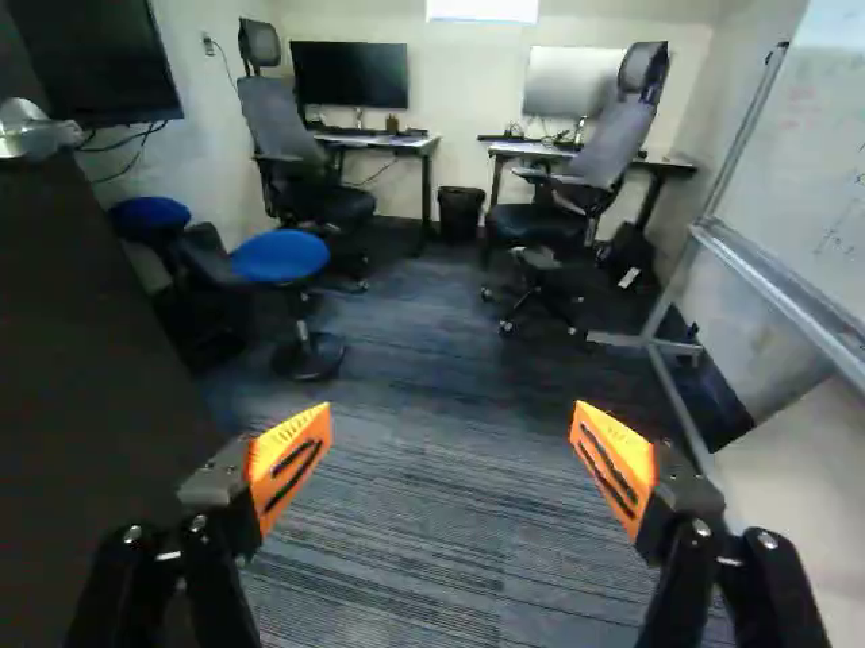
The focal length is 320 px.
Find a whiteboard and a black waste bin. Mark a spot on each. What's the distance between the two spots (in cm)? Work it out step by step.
Whiteboard: pixel (794, 196), depth ≈ 85.2 cm
Black waste bin: pixel (461, 203), depth ≈ 254.6 cm
Gap across the image ≈ 106.8 cm
Depth gap = 254.6 − 85.2 = 169.4 cm
Total distance = √(gap across the image² + depth gap²) = √(106.8² + 169.4²) = 200.3 cm
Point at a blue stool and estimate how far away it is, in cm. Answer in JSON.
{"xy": [280, 259], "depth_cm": 111.3}
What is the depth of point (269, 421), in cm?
123.5
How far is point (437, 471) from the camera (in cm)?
110.8
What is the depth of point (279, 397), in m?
1.336
